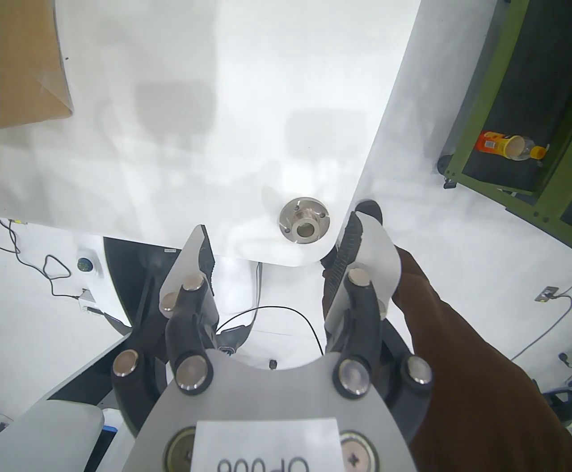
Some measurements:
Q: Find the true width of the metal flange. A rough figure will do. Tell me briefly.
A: Just about 2 inches.
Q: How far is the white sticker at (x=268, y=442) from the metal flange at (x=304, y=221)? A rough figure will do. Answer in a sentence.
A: I'd say 7 inches.
